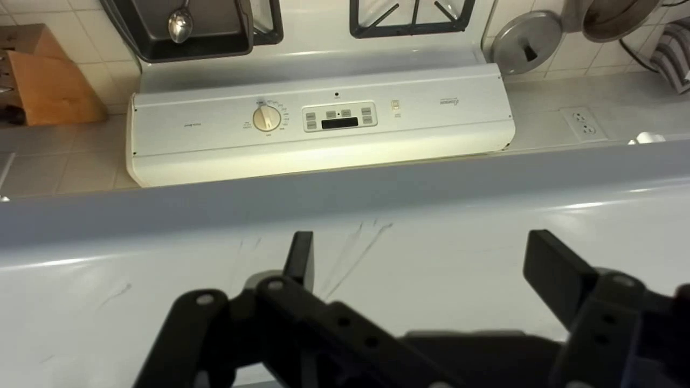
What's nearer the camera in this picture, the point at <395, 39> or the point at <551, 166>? point at <551, 166>
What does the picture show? A dark gripper is in front of a scuffed, glossy white surface, with a white stove control panel, a pan holding a spoon, and a tiled wall beyond it.
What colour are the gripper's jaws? The gripper's jaws are black.
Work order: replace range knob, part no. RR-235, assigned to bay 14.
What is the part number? The part number is RR-235.
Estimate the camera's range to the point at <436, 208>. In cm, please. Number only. 22.6
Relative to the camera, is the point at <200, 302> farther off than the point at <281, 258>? No
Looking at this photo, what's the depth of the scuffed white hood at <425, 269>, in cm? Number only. 25.4
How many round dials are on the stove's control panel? There is one round dial on the control panel.
